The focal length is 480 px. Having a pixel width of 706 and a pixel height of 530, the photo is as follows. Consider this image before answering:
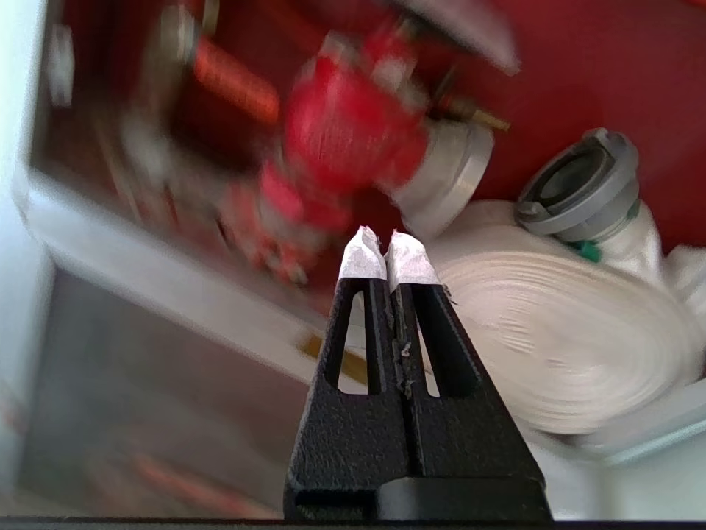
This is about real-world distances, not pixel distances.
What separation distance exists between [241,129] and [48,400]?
0.421m

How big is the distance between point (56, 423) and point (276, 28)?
0.563 meters

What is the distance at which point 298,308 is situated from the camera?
17.13 inches

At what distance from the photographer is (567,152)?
0.434 meters

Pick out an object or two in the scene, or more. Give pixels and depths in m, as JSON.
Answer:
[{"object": "red valve", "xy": [349, 133], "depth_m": 0.351}]

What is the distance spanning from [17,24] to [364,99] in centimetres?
22.8

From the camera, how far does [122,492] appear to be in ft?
2.391

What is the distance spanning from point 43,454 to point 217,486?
0.260 metres

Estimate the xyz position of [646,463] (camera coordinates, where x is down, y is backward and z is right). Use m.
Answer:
(0.195, -0.462, 0.288)

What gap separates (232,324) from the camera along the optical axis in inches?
17.17

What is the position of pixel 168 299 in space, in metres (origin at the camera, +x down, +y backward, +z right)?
(0.031, -0.426, -0.169)

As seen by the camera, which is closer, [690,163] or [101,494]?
[690,163]

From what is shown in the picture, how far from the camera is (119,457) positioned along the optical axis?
648mm

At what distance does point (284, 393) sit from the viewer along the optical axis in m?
0.493

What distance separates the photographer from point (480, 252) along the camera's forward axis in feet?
1.326

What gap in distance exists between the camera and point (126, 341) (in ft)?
1.553

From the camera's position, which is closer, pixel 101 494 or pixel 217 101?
pixel 217 101

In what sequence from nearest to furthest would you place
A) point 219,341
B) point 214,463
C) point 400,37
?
1. point 400,37
2. point 219,341
3. point 214,463
